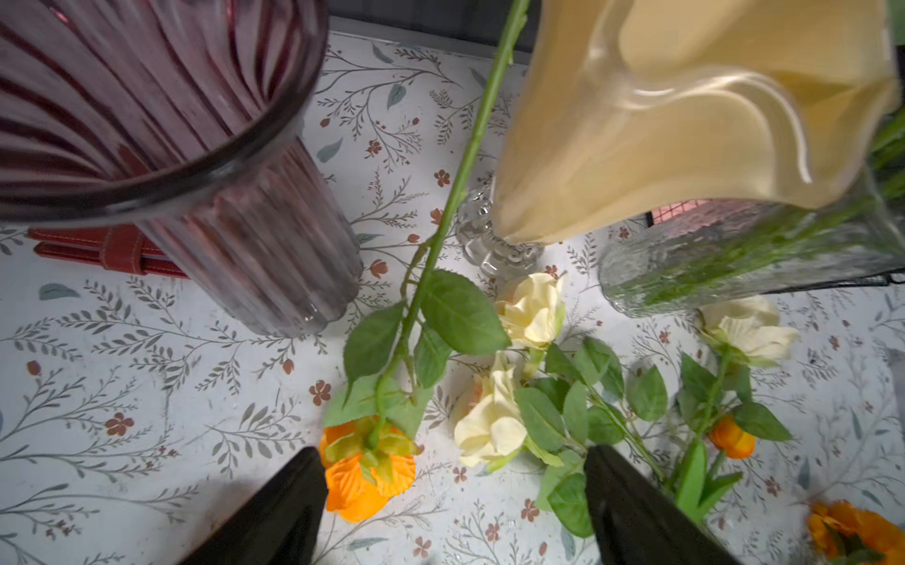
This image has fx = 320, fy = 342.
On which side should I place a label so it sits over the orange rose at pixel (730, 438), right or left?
right
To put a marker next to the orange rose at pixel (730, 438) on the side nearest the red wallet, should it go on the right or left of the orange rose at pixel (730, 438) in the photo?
left
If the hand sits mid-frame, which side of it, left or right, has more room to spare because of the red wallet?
right
